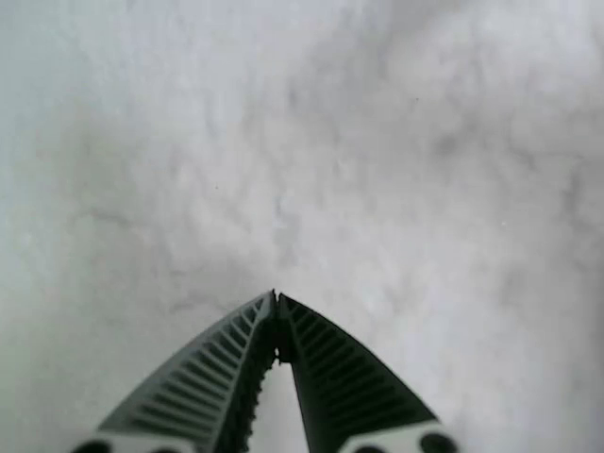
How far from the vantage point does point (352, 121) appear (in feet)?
0.501

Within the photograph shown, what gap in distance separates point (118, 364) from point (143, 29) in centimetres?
13.4

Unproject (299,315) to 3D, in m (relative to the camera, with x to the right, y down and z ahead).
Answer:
(-0.001, 0.024, 0.117)

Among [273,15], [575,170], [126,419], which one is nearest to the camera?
[126,419]

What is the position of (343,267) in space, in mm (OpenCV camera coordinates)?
(15, 14, 152)

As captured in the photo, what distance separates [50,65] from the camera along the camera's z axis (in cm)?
18.1

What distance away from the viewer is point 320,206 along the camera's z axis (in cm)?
15.4

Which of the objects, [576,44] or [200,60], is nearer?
[576,44]

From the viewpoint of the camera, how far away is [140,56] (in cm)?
17.2

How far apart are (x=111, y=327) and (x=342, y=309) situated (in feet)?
0.304

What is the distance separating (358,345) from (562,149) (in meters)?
0.095

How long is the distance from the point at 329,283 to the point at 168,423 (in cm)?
8.1

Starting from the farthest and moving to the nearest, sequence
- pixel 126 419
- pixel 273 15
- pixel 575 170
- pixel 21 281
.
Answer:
pixel 21 281
pixel 273 15
pixel 575 170
pixel 126 419

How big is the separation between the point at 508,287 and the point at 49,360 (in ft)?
0.586

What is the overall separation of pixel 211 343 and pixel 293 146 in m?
0.081

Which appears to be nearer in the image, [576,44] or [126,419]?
[126,419]

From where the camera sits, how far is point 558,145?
0.138m

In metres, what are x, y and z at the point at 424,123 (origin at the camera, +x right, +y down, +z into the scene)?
(0.042, -0.036, 0.147)

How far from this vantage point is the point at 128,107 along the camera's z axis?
172 millimetres

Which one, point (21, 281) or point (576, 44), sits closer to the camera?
point (576, 44)

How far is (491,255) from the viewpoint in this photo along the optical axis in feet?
0.464

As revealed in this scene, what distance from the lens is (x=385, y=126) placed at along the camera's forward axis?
15.0 cm

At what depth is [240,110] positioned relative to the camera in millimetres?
162
